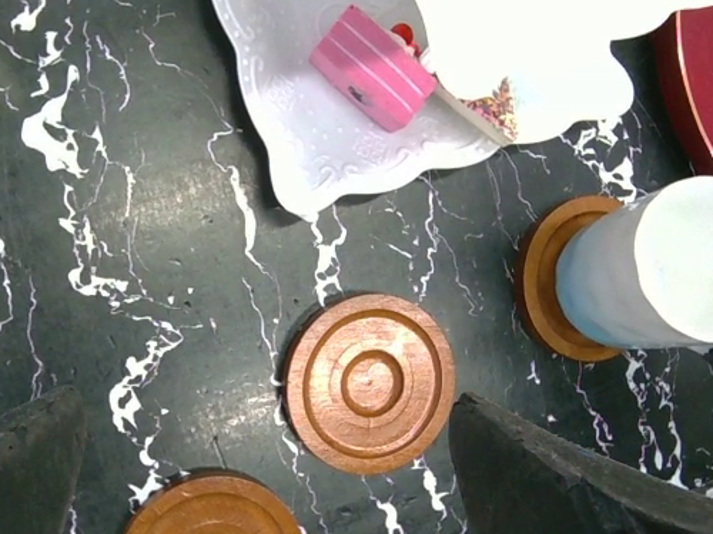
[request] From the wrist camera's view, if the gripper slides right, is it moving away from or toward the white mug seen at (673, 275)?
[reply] Toward.
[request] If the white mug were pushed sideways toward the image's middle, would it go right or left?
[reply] Left.
